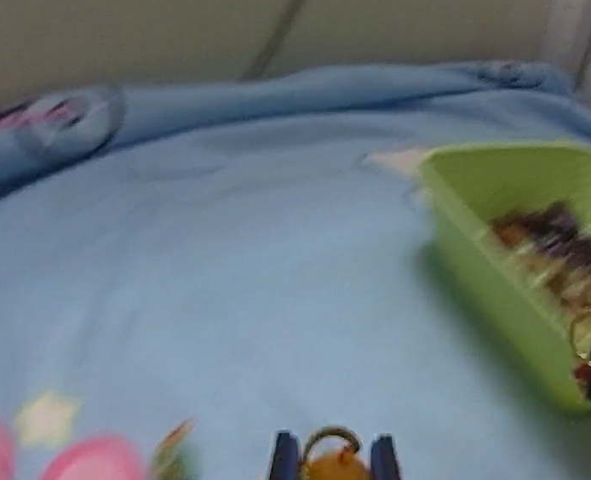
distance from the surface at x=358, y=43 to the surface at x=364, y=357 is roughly 31.9 cm
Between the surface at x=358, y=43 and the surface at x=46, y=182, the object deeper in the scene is the surface at x=358, y=43.
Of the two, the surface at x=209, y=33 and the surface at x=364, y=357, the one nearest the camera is the surface at x=364, y=357.
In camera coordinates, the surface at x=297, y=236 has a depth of 29.7 cm.
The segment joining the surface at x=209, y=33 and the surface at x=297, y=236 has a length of 18.8 cm.
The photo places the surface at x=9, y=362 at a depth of 21.0 cm.
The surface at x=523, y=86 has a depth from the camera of 51.4 cm.
